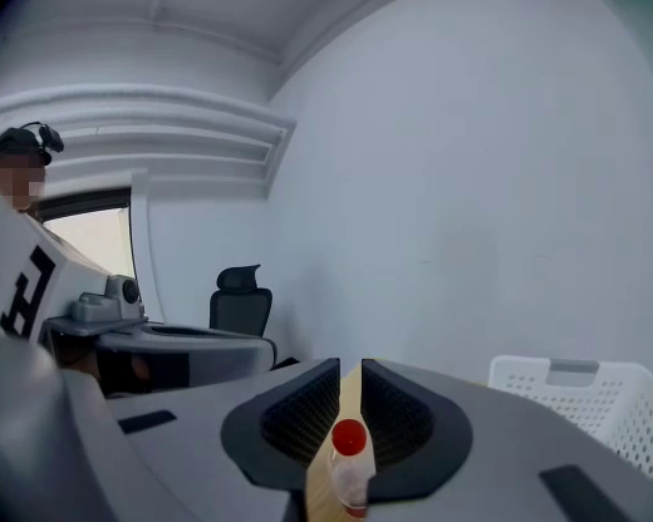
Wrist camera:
Q1. Give the depth of pixel (499,157) relative to the camera.
A. 99.4cm
B. 45.3cm
A1. B. 45.3cm

Q2. Give the depth of pixel (501,198) relative to the camera.
A. 47.6cm
B. 98.0cm
A2. A. 47.6cm

Q3. Give the depth of pixel (361,313) relative to the camera.
A. 102.3cm
B. 60.9cm
C. 36.2cm
D. 171.9cm
A3. A. 102.3cm

Q4. Give the depth of pixel (408,117) relative to the camera.
A. 44.4cm
B. 66.1cm
A4. B. 66.1cm

Q5. Give the depth of pixel (214,177) relative to the camera.
A. 20.9cm
B. 39.0cm
C. 136.5cm
D. 73.0cm
A5. C. 136.5cm

Q6. Give the depth of pixel (313,270) relative to the camera.
A. 127.1cm
B. 74.6cm
A6. A. 127.1cm

